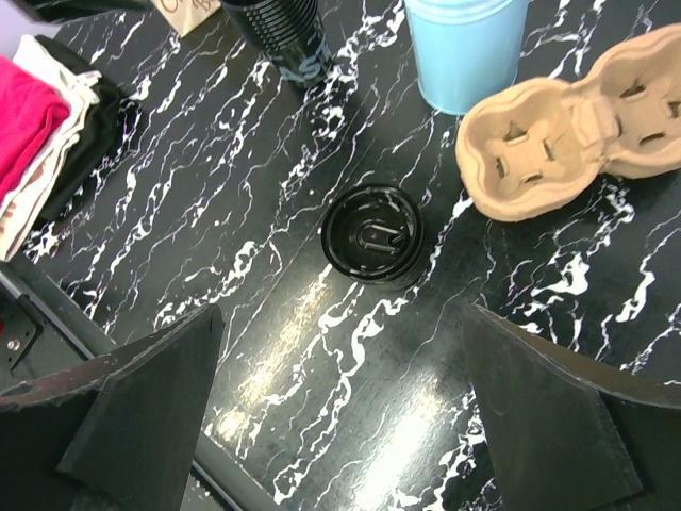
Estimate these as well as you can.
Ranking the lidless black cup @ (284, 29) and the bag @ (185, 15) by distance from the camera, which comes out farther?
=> Ranking the lidless black cup @ (284, 29) and the bag @ (185, 15) by depth, the farther comes out as the bag.
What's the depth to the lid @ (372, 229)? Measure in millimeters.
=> The lid @ (372, 229) is at a depth of 373 millimeters.
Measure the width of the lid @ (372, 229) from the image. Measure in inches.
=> A gripper closing on the lid @ (372, 229) needs an opening of about 3.5 inches.
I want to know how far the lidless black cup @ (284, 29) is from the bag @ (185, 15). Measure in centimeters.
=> The distance of the lidless black cup @ (284, 29) from the bag @ (185, 15) is about 26.2 centimeters.
